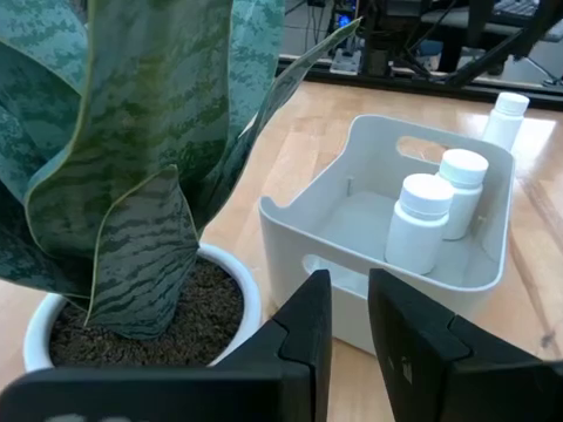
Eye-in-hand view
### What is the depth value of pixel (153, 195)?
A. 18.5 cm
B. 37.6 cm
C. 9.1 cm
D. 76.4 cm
C.

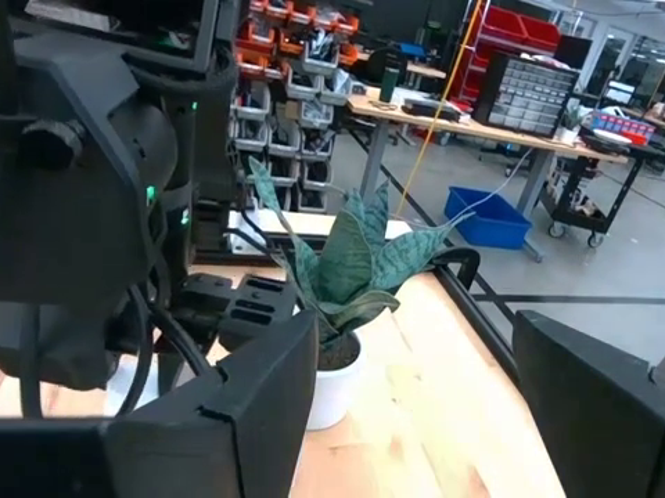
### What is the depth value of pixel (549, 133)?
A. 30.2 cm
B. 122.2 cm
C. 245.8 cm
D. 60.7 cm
C.

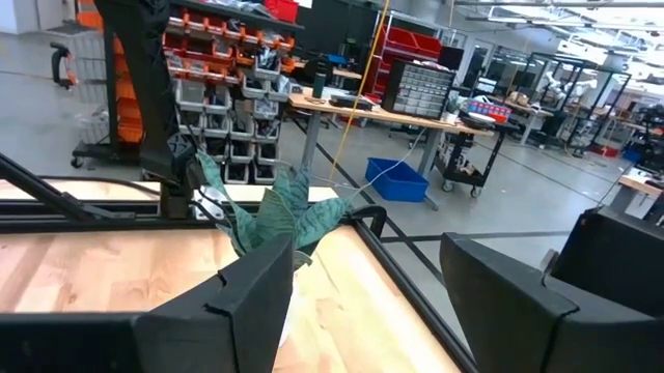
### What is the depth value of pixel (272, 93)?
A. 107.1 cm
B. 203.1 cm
B.

